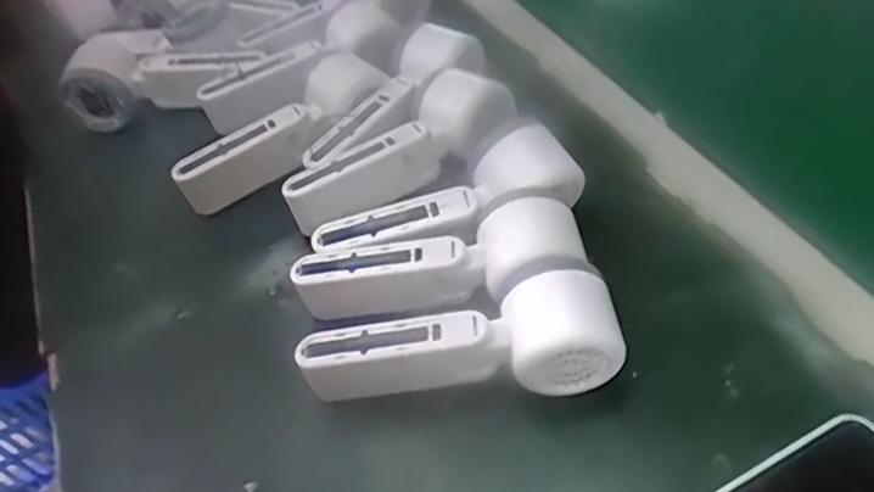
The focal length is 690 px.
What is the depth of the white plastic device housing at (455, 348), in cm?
36.7
